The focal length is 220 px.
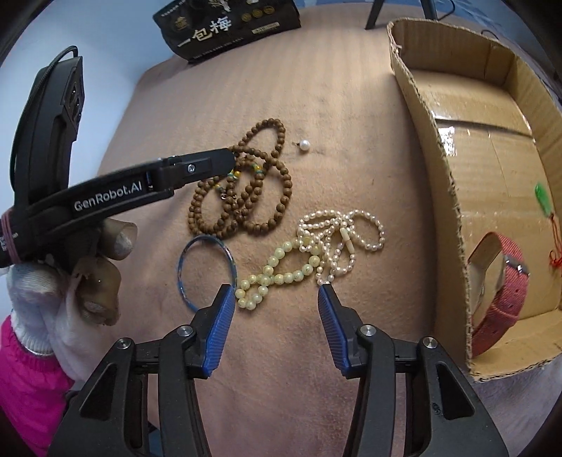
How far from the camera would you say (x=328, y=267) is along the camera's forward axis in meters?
0.143

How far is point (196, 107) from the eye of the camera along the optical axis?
0.257 m

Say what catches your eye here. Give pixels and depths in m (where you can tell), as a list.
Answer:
- pale green bead bracelet (277, 276)
- red watch strap (506, 295)
- cardboard box (453, 196): 0.068 m
- blue bangle (206, 270)
- white pearl strand (342, 229)
- single pearl earring (304, 145): 0.169 m

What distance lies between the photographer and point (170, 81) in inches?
13.28

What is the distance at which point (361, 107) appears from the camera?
16.1cm

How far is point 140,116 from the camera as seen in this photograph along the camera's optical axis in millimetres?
343

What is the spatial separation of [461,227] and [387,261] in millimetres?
69

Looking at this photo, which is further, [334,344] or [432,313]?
[432,313]

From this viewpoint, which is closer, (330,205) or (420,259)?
(420,259)

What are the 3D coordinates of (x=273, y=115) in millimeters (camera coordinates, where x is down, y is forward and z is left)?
(-120, 196, 2)

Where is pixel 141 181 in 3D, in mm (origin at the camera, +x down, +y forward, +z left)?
(-25, 88, 65)

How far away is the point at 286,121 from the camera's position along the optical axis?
0.615ft

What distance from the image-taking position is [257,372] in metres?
0.144

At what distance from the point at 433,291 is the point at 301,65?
26.8 centimetres

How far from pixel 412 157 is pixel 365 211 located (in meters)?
0.060

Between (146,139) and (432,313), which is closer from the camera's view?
(432,313)

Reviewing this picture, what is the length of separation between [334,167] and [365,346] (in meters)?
0.130

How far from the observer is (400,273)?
123 mm
